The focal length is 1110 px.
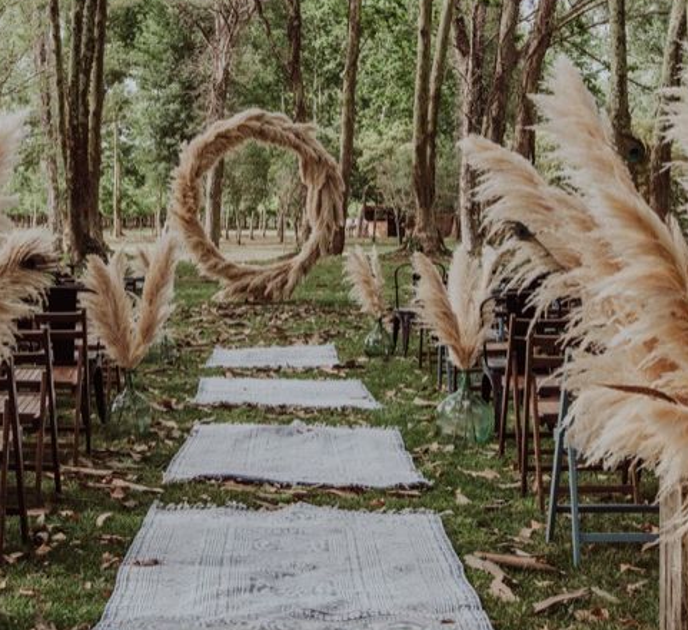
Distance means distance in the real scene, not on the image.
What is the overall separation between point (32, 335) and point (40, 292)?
295cm

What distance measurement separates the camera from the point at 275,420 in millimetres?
8760

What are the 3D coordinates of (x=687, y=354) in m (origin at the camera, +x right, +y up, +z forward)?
(1.04, -0.12, 3.41)

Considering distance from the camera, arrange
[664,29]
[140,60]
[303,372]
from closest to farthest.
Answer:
1. [303,372]
2. [664,29]
3. [140,60]

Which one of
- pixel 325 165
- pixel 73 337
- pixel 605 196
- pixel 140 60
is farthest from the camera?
pixel 140 60

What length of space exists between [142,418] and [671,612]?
15.7 feet

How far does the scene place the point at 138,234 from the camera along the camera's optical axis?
2516 inches

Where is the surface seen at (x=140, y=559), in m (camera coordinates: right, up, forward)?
(-0.90, -1.08, 4.96)

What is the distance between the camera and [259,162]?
39527mm

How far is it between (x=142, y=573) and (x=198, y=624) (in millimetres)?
698

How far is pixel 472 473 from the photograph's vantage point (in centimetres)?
697

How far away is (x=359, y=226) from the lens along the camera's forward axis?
4331 centimetres

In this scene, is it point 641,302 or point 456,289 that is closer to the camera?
point 641,302

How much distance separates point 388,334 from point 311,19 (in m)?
28.7

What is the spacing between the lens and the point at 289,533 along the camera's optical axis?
545 centimetres

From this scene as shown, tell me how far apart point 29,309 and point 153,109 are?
34.8 m

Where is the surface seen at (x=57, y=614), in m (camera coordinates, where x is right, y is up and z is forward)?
(-1.08, -1.13, 4.22)

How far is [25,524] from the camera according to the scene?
5.21 metres

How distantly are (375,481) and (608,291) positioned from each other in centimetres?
353

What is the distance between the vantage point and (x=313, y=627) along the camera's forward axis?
13.6 feet

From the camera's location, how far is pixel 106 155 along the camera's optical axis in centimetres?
4903

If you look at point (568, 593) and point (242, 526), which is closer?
point (568, 593)
